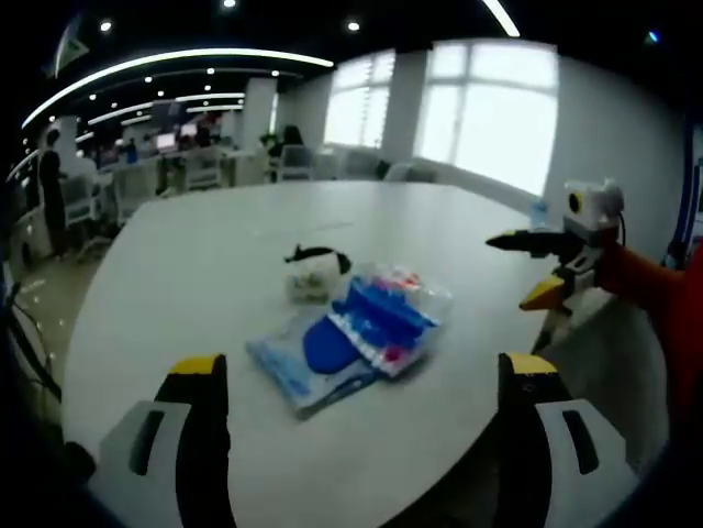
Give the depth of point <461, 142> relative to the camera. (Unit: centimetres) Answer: around 232.2 cm
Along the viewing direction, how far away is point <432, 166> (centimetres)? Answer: around 272.8 cm
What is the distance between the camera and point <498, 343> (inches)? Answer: around 12.3 in
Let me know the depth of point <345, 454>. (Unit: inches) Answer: around 6.3 in
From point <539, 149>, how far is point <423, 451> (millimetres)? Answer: around 2571 mm
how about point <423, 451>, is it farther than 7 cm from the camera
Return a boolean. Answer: true
